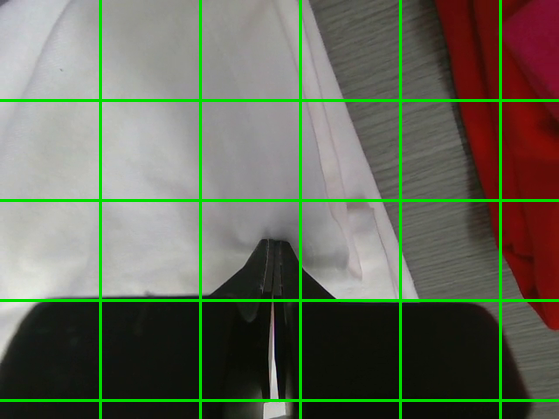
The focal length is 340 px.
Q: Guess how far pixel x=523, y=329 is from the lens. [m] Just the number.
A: 0.165
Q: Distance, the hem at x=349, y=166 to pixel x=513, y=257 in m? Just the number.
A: 0.071
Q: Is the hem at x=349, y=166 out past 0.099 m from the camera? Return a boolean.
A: True
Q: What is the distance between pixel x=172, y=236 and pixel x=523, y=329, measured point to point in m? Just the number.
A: 0.173
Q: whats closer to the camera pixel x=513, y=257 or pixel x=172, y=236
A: pixel x=513, y=257
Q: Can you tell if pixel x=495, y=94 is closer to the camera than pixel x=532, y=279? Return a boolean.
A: True
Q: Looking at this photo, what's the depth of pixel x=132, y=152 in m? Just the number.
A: 0.137
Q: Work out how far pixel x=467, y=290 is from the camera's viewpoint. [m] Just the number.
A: 0.157
